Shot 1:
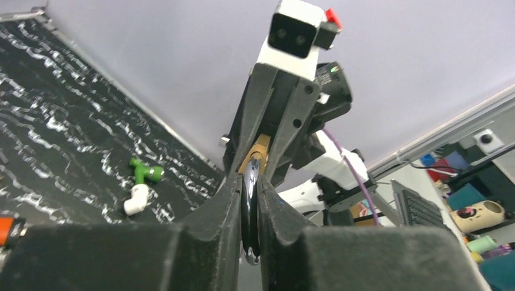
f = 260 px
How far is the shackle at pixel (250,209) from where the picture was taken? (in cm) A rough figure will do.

around 12cm

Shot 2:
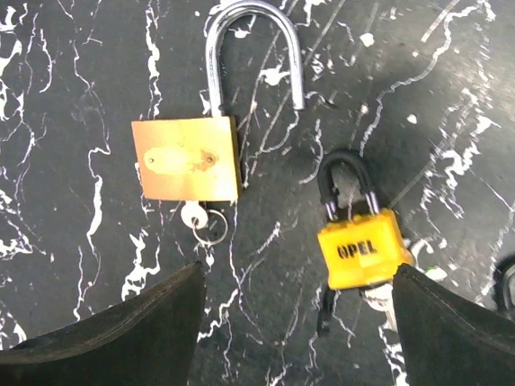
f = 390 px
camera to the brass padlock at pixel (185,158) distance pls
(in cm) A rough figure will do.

around 24cm

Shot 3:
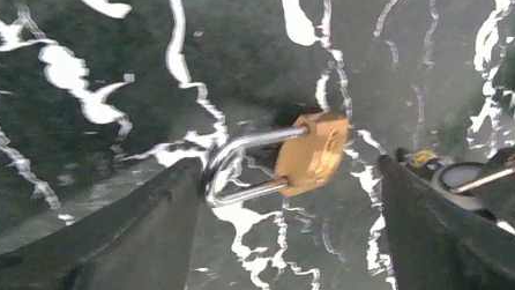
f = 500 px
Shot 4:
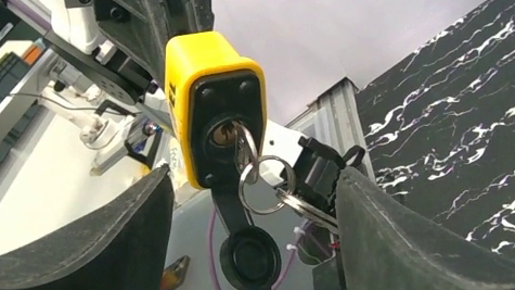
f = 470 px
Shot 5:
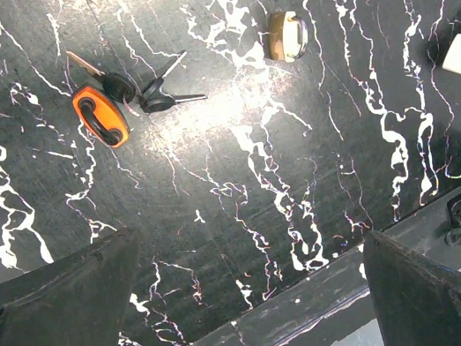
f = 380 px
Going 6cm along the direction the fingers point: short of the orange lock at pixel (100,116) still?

yes

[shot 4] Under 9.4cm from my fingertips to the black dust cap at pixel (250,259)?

yes

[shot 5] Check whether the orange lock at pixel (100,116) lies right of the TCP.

no

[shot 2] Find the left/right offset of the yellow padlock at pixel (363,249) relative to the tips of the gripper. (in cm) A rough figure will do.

4cm right

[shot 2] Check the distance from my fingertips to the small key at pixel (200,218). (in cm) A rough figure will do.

around 12cm

